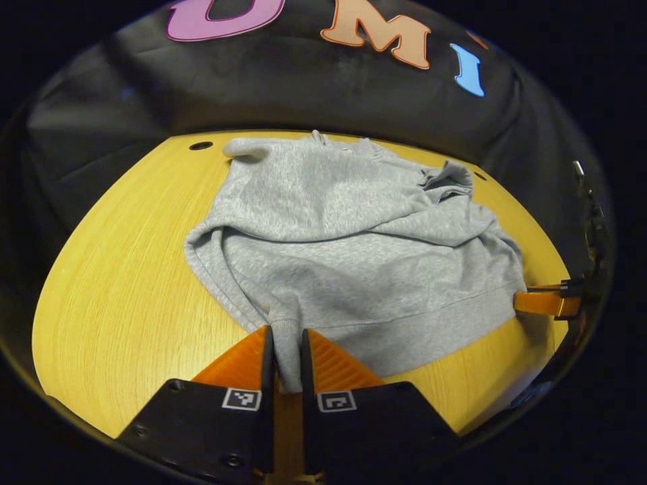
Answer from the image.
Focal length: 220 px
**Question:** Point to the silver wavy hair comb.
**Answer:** silver wavy hair comb not found

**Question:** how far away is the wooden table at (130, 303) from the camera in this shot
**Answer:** approx. 12 cm

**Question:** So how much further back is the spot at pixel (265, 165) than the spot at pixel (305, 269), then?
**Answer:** approx. 5 cm

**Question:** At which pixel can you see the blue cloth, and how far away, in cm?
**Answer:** not in view

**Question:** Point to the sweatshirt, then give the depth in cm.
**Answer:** (345, 263), 19 cm

